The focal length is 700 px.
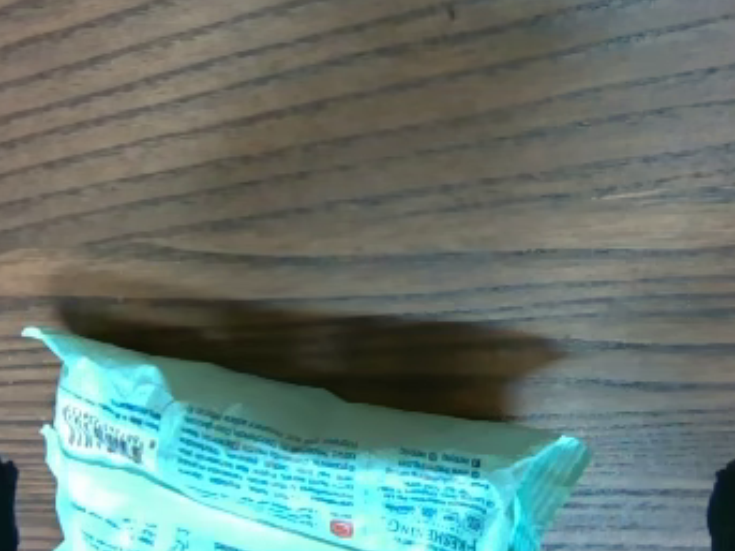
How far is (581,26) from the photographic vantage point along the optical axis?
0.449 feet

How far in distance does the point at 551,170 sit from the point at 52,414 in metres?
0.145

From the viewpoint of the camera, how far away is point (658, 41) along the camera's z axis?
13.5 centimetres

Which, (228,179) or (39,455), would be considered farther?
(39,455)

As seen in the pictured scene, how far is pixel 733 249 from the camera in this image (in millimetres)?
146

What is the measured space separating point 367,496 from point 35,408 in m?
0.100

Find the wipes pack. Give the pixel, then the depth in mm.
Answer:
(301,485), 150 mm

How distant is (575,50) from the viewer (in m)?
0.138

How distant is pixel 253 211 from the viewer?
16.1 centimetres

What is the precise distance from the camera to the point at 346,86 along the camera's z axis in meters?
0.148

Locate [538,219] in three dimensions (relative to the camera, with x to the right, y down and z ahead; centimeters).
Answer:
(3.8, -1.2, 15.1)

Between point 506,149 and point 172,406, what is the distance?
3.63 inches

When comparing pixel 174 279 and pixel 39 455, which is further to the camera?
pixel 39 455

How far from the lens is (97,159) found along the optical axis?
164 millimetres

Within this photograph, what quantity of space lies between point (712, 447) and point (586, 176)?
7.1 centimetres

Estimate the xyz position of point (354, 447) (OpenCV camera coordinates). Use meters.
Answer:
(-0.003, 0.036, 0.148)

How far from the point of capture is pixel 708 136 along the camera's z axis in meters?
0.140
